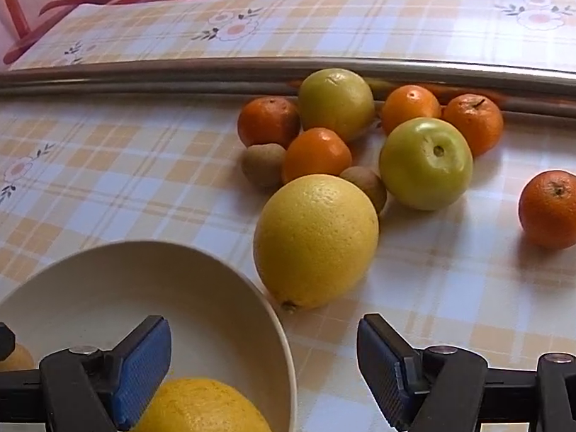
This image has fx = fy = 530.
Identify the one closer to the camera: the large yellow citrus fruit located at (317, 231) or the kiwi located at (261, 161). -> The large yellow citrus fruit
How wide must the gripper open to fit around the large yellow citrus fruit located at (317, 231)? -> 0.059m
